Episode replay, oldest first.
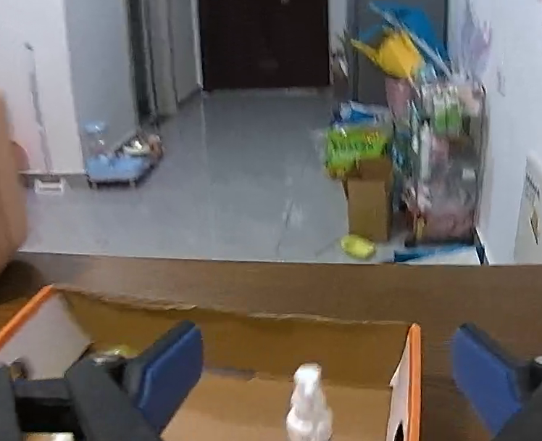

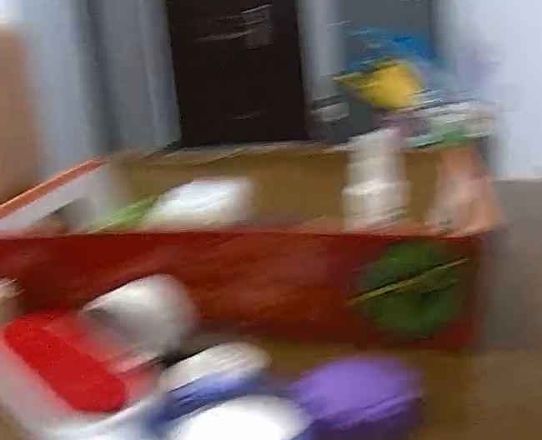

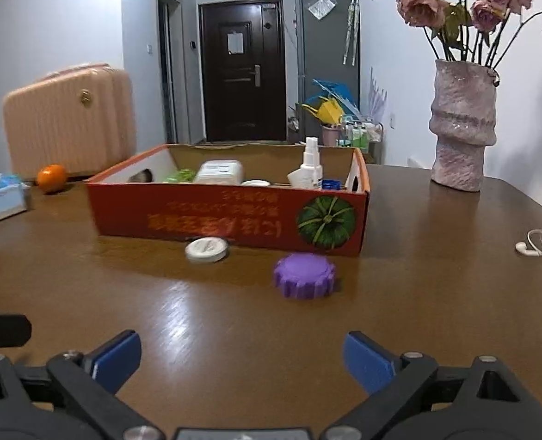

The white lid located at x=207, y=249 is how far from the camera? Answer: 33.6 cm
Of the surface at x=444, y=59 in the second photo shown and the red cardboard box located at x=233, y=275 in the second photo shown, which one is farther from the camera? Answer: the surface at x=444, y=59 in the second photo shown
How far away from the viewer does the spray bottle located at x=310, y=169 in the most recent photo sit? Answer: 42.3 cm
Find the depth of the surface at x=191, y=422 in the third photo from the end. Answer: 39.5 cm
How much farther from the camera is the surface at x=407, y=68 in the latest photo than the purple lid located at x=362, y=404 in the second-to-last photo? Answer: 123.6 cm
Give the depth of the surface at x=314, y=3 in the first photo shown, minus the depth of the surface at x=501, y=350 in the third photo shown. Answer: 408.4 cm
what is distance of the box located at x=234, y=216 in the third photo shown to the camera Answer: 34.3 cm
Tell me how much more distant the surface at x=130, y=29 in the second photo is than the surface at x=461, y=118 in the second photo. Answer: 229.3 cm
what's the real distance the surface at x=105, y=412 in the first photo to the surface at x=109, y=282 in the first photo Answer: 54.5 cm
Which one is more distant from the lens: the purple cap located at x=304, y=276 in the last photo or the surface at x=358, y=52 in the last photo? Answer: the surface at x=358, y=52 in the last photo
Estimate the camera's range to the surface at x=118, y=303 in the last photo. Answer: 26.5 cm
